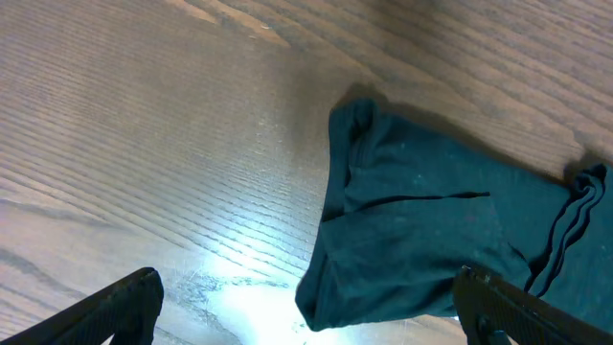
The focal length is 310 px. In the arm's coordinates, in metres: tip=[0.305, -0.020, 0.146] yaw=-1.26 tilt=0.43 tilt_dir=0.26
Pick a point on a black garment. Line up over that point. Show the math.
Black garment: at (433, 210)
Where the gripper would land: (303, 210)
Offset right in the image ≈ 0.103 m
Offset up in the image ≈ 0.000 m
Image right, in the arm's axes = (cos(yaw), sin(yaw)) = (cos(-1.26), sin(-1.26)) = (0.306, -0.952)
Image up, in the arm's axes = (-sin(yaw), cos(yaw)) = (0.952, 0.306)
Move = offset right × image right + offset up × image up = 0.103 × (0.306, -0.952) + 0.000 × (0.952, 0.306) = (0.032, -0.098) m
Goal = tip + move = (0.305, -0.020) + (0.032, -0.098) = (0.337, -0.118) m
Distance to move = √(0.032² + (-0.098)²) = 0.103 m
Lined up already (within 0.02 m)? 0.103 ≥ 0.02, so no
